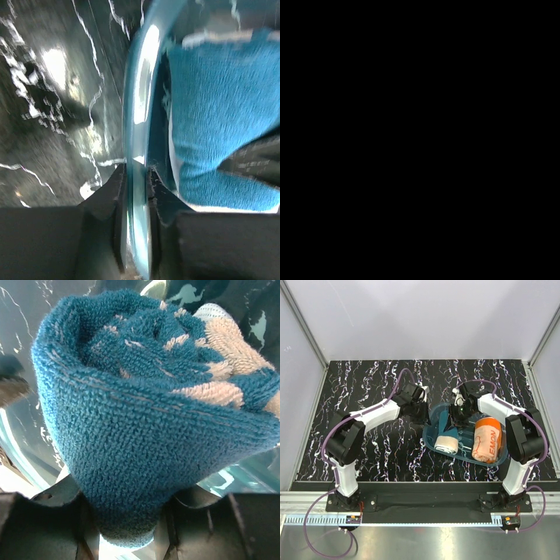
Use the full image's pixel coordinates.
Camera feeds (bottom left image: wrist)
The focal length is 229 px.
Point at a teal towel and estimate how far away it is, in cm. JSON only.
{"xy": [144, 414], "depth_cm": 5.9}
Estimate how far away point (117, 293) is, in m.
0.094
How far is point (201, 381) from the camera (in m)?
0.071
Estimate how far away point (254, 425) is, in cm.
6.5
